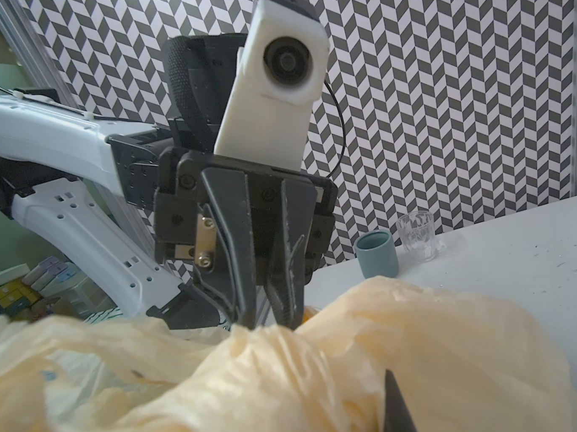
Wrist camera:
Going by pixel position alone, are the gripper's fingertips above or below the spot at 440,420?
Above.

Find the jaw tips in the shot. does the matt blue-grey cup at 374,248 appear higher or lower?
Higher.

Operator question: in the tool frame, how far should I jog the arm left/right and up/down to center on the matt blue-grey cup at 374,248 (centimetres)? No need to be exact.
Right 7 centimetres, then down 20 centimetres.

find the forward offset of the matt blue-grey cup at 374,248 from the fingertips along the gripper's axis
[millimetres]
391 millimetres.

